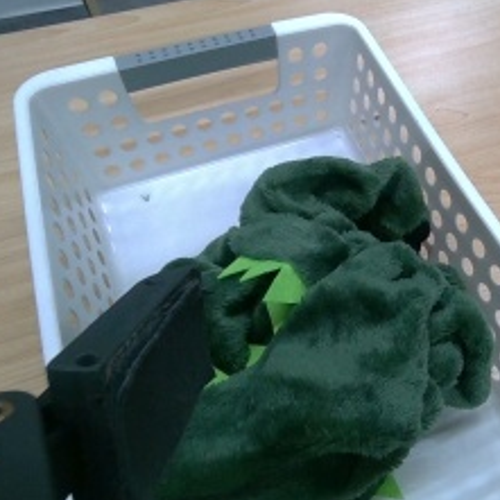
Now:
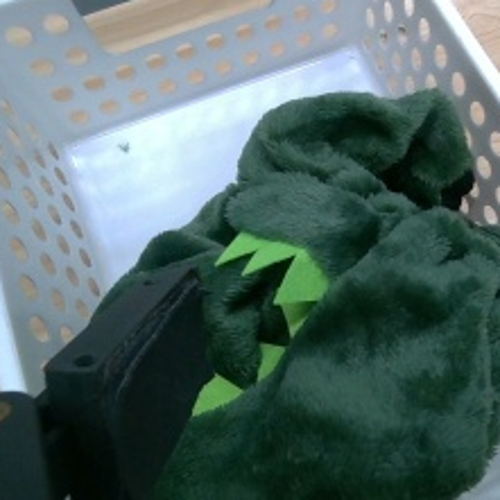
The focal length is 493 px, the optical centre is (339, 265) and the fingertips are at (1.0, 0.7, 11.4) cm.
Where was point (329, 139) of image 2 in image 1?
[314, 191]
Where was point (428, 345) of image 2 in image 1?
[379, 333]
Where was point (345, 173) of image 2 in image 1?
[324, 214]
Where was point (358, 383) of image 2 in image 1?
[324, 358]
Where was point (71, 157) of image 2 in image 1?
[101, 203]
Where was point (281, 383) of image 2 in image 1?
[265, 362]
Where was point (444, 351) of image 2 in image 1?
[391, 337]
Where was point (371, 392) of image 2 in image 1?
[333, 363]
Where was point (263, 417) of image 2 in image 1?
[248, 389]
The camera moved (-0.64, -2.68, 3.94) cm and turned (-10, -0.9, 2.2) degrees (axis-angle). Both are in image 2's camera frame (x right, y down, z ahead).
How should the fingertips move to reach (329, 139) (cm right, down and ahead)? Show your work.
In image 1: (314, 191)
Lens distortion: small
Without the rotation = (314, 191) rotated by (10, 0.9, -2.2) degrees = (316, 101)
Parallax in y = 101 − 139 = -38 px
Pixels from centre = 101 − 265 = -164 px
Depth = (focal length × move down − pixels from centre × move ahead) / parallax = (493 × (-2.68) − (-164) × 3.94) / (-38) = (-1321.24 − (-646.16)) / (-38) = -675.08 / (-38) = 17.8 cm
Right of the camera = (x − centre x) × depth / focal length = (329 − 339) × 17.8 / 493 = -0.4 cm
Down from the camera = (y − centre y) × depth / focal length = (139 − 265) × 17.8 / 493 = -4.5 cm
From the fingertips = (right, down, depth) − fingertips = (-0.4, -4.5, 17.8) − (1.0, 0.7, 11.4) = (-1.4, -5.2, 6.4) cm
Between the fingers? no
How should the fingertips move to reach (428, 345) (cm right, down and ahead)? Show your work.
In image 1: (379, 333)
Lens distortion: small
Without the rotation = (379, 333) rotated by (10, 0.9, -2.2) degrees = (387, 245)
Parallax in y = 245 − 345 = -100 px
Pixels from centre = 245 − 265 = -20 px
Depth = (focal length × move down − pixels from centre × move ahead) / parallax = (493 × (-2.68) − (-20) × 3.94) / (-100) = (-1321.24 − (-78.8)) / (-100) = -1242.44 / (-100) = 12.4 cm
Right of the camera = (x − centre x) × depth / focal length = (428 − 339) × 12.4 / 493 = 2.2 cm
Down from the camera = (y − centre y) × depth / focal length = (345 − 265) × 12.4 / 493 = 2.0 cm
From the fingertips = (right, down, depth) − fingertips = (2.2, 2.0, 12.4) − (1.0, 0.7, 11.4) = (1.2, 1.3, 1.0) cm
Between the fingers? maybe
